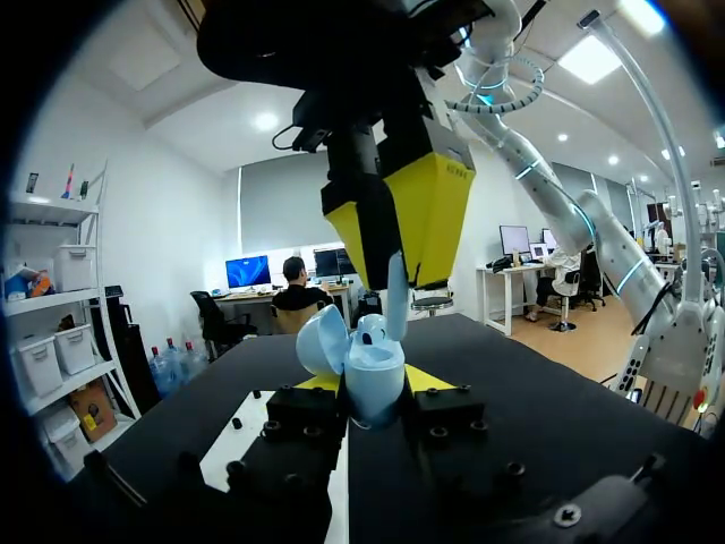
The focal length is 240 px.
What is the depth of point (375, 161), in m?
0.099
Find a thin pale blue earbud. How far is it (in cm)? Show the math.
Location: (394, 297)
Opposite edges: (395, 340), (401, 252)
Size in pixels = √((401 − 395)² + (340 − 252)²) = 88 px
Real size ≈ 3.1 cm
Depth = focal length × real size ÷ size in pixels = 240 × 3.1 ÷ 88 = 8.5 cm
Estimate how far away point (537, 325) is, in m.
2.181
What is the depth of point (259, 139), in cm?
217.7
